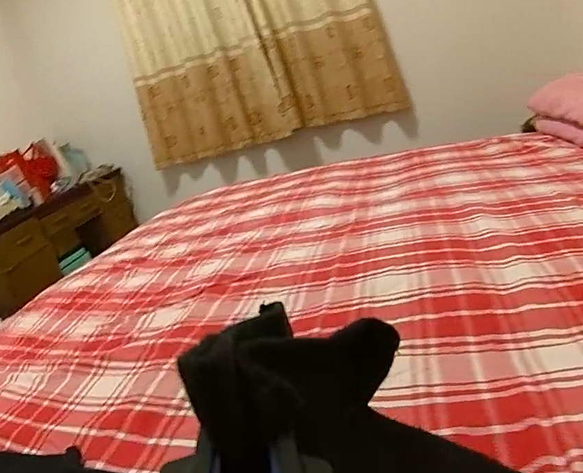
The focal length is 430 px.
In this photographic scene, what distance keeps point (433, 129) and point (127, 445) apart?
225.2 cm

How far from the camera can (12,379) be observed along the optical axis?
1.674 feet

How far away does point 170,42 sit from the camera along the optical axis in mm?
2326

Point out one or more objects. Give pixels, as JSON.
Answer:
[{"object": "pants", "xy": [287, 378]}]

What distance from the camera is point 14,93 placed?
2500 millimetres

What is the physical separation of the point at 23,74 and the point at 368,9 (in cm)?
244.3

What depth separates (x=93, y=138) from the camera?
2720 millimetres

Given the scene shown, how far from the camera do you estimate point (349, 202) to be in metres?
0.97

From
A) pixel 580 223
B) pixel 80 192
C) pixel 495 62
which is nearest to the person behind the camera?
pixel 580 223

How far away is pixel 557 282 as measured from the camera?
42.5 centimetres

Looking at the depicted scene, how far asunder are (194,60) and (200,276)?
6.537 ft

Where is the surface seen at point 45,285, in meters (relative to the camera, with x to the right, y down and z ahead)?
(-1.283, 0.217, 1.946)

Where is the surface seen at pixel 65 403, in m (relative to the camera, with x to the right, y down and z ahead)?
(-0.276, 0.198, 0.436)

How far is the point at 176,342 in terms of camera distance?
512 millimetres

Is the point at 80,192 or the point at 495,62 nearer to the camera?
the point at 495,62

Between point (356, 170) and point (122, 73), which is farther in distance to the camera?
point (122, 73)

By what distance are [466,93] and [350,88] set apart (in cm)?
63.6

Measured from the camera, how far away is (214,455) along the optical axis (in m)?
0.09
